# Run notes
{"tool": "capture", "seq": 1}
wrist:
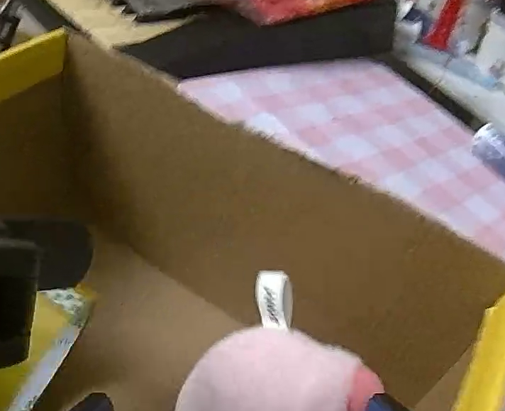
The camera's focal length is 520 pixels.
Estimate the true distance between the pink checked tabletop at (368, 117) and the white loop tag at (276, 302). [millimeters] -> 329 mm
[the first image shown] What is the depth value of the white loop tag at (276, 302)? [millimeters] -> 196 mm
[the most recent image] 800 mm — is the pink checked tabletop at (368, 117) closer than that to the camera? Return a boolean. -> True
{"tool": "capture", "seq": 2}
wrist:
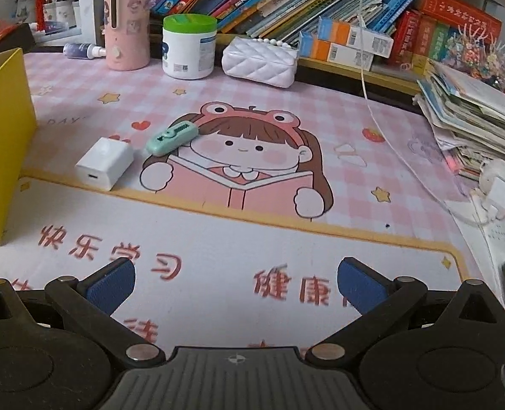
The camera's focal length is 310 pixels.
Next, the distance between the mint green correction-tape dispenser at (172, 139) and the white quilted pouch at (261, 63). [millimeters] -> 229 mm
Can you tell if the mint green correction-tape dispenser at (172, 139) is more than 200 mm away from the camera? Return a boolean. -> True
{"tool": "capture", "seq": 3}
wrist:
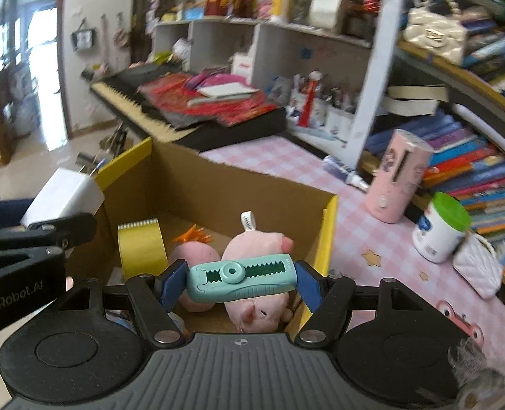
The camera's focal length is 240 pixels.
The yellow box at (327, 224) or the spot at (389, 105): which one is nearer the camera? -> The yellow box at (327, 224)
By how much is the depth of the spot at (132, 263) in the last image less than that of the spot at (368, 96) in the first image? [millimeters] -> 322 mm
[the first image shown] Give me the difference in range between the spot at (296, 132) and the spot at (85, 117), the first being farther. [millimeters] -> 177 mm
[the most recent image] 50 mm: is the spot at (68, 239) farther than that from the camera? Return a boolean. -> True
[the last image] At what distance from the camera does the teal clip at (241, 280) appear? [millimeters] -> 132 mm
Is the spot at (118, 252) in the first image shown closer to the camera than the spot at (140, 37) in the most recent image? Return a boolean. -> True
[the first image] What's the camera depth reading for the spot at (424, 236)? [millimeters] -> 192 mm
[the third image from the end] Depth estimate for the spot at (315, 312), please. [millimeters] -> 240 mm
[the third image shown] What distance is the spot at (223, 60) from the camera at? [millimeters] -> 1014 mm
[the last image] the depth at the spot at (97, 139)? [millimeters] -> 1986 mm
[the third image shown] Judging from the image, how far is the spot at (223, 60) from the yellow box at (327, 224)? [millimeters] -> 1072 mm
